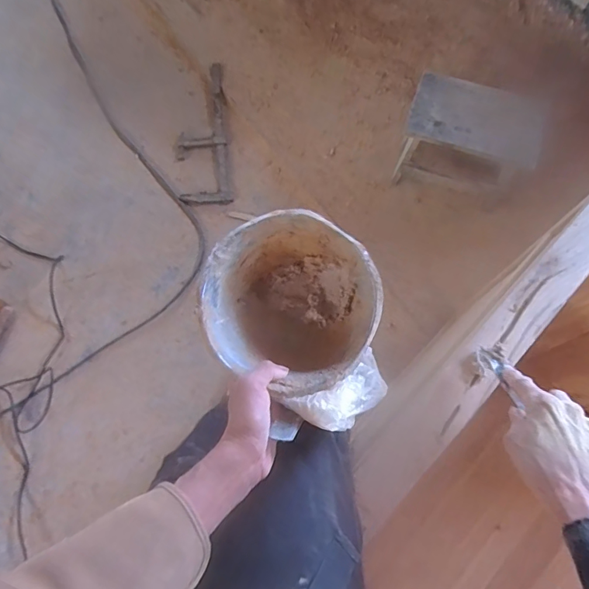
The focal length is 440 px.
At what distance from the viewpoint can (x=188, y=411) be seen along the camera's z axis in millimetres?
1188

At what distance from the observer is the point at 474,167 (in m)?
1.38

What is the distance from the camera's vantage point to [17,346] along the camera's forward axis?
1234 millimetres

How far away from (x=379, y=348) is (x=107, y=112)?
123.1cm

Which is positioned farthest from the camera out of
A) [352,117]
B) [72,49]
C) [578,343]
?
[72,49]

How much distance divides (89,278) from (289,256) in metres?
1.03

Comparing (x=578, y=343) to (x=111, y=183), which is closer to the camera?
(x=578, y=343)

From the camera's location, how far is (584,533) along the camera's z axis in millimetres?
318

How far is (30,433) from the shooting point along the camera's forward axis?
1125 mm

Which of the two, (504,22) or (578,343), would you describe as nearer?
(578,343)

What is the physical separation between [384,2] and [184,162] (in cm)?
100.4

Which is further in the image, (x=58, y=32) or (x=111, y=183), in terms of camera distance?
(x=58, y=32)

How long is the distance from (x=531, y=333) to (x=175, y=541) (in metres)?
0.47

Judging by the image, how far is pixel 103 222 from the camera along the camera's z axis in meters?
1.41

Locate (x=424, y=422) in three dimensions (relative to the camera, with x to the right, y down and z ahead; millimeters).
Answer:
(159, 157, 535)

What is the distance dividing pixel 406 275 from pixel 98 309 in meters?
0.94

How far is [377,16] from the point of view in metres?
1.64

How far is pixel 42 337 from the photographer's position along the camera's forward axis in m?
1.25

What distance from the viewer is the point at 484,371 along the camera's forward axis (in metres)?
0.53

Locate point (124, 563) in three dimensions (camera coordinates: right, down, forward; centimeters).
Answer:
(-12.1, 19.0, 30.9)

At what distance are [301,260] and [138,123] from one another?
128.1 centimetres

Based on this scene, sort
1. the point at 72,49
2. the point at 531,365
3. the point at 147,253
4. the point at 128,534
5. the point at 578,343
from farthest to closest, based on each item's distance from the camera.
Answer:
the point at 72,49
the point at 147,253
the point at 531,365
the point at 578,343
the point at 128,534

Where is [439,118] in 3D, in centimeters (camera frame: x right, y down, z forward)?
(39.8, -48.1, 119.7)
